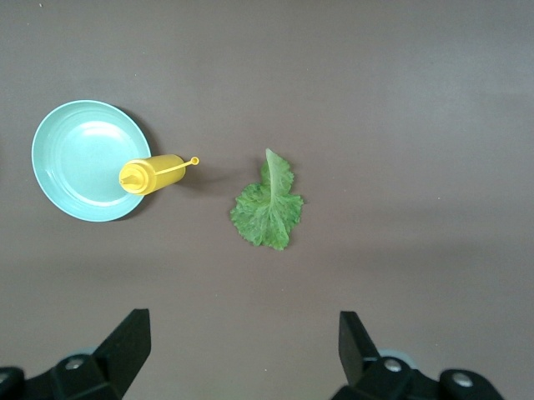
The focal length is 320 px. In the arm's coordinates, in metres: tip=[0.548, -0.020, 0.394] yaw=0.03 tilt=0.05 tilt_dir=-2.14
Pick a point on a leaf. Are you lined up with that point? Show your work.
Leaf: pixel (265, 214)
Where the gripper would land: (267, 200)
Gap right in the picture ≈ -0.004 m
Gap up in the picture ≈ -0.025 m
Picture right, in the arm's axes = (cos(yaw), sin(yaw)) = (cos(0.03), sin(0.03)) = (1.000, 0.030)
Picture up, in the arm's axes = (-sin(yaw), cos(yaw)) = (-0.030, 1.000)
Move = gap right × picture right + gap up × picture up = -0.004 × (1.000, 0.030) + (-0.025) × (-0.030, 1.000) = (-0.003, -0.025) m
New position = tip + move = (0.548, -0.020) + (-0.003, -0.025) = (0.545, -0.045) m
Length of the move = √((-0.003)² + (-0.025)²) = 0.025 m
Lined up (within 0.02 m)? 0.025 ≥ 0.02, so no
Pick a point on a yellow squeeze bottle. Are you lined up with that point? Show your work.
Yellow squeeze bottle: pixel (143, 175)
Where the gripper would land: (267, 200)
Gap right in the picture ≈ -0.149 m
Gap up in the picture ≈ 0.056 m
Picture right, in the arm's axes = (cos(yaw), sin(yaw)) = (cos(0.03), sin(0.03)) = (1.000, 0.030)
Picture up, in the arm's axes = (-sin(yaw), cos(yaw)) = (-0.030, 1.000)
Move = gap right × picture right + gap up × picture up = -0.149 × (1.000, 0.030) + 0.056 × (-0.030, 1.000) = (-0.151, 0.052) m
New position = tip + move = (0.548, -0.020) + (-0.151, 0.052) = (0.397, 0.032) m
Length of the move = √((-0.151)² + 0.052²) = 0.160 m
Lined up (within 0.02 m)? 0.160 ≥ 0.02, so no
